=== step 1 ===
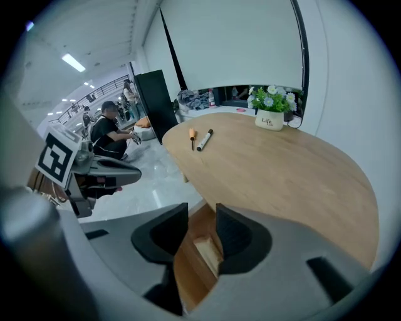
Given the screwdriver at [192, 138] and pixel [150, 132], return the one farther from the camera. Pixel [150, 132].
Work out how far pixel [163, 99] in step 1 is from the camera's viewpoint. 1192 millimetres.
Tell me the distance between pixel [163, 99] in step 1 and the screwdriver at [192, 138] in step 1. 1235 millimetres.
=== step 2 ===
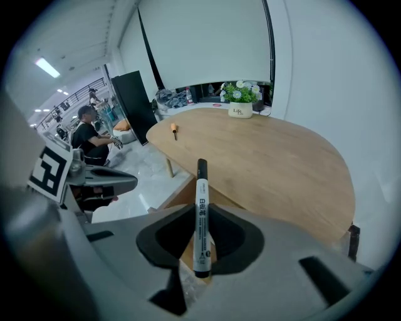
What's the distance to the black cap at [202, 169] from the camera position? 137 millimetres.
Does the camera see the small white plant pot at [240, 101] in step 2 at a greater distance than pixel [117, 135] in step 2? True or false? False.
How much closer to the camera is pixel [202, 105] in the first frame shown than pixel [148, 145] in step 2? 232 millimetres.
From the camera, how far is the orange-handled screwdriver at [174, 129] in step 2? 418 millimetres.
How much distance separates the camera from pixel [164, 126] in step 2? 515 millimetres.
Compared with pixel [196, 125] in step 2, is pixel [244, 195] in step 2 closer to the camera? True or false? True.
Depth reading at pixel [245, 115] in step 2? 415 millimetres.
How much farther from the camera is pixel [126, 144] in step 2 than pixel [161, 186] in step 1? 775 millimetres.
